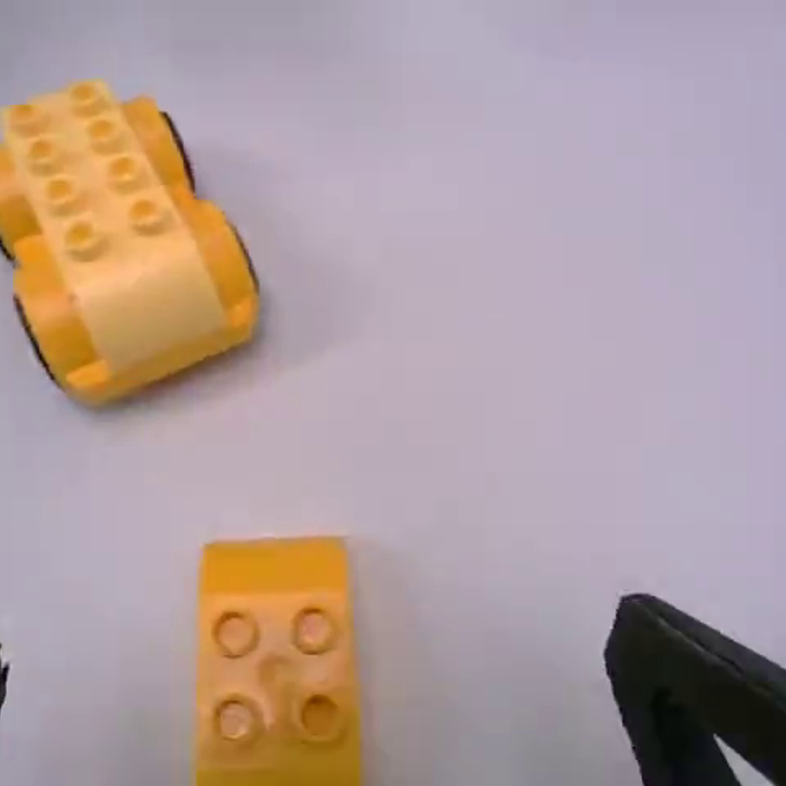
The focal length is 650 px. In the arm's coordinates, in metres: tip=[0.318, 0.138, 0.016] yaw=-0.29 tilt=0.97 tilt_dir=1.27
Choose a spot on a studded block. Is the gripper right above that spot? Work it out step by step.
Studded block: at (277, 664)
Going straight down, the gripper lands at: (306, 665)
Error right in the picture ≈ -0.005 m
Error up in the picture ≈ 0.000 m
Picture right, in the arm's axes = (cos(yaw), sin(yaw)) = (cos(-0.29), sin(-0.29)) = (0.958, -0.286)
Picture up, in the arm's axes = (-sin(yaw), cos(yaw)) = (0.286, 0.958)
Move = error right × picture right + error up × picture up = -0.005 × (0.958, -0.286) + 0.000 × (0.286, 0.958) = (-0.005, 0.001) m
Target = tip + move = (0.318, 0.138) + (-0.005, 0.001) = (0.313, 0.139) m
Distance to move = √((-0.005)² + 0.001²) = 0.005 m
Lined up (within 0.02 m)? 0.005 < 0.02, so yes
